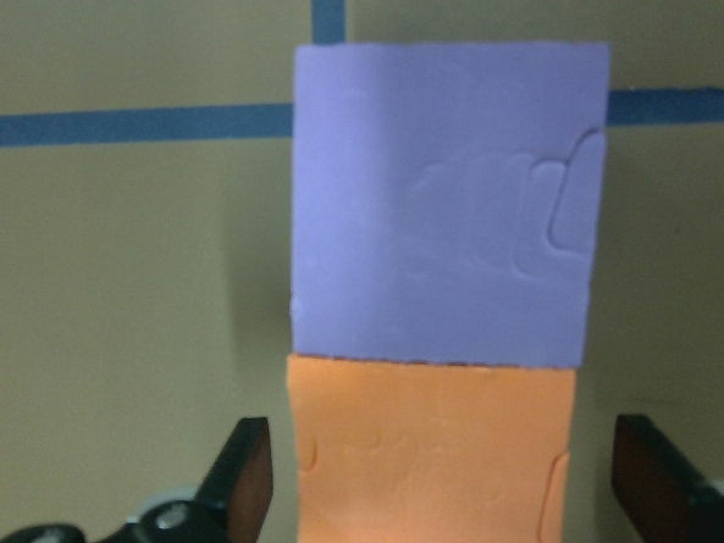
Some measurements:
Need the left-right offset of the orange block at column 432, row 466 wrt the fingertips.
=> Left by 0.4 centimeters.
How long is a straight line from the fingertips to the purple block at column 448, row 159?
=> 8.4 centimeters.
